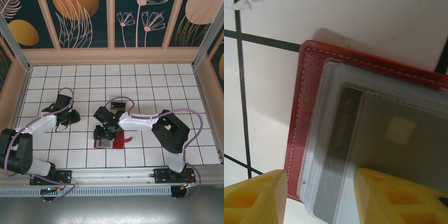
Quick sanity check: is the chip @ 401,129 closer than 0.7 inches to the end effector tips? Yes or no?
No.
